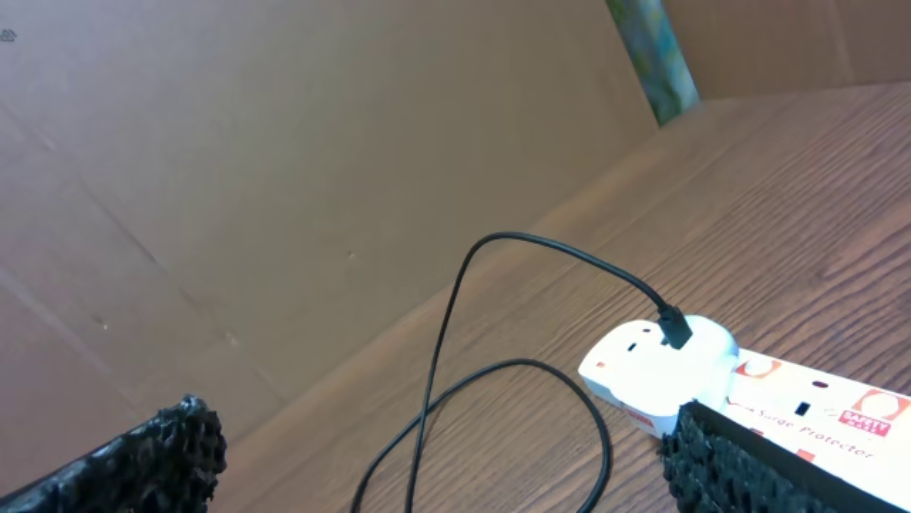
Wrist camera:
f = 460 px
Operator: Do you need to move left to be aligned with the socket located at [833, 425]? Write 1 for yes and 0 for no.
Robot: 0
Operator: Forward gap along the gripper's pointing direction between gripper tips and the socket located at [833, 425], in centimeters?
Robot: 9.0 cm in the pointing direction.
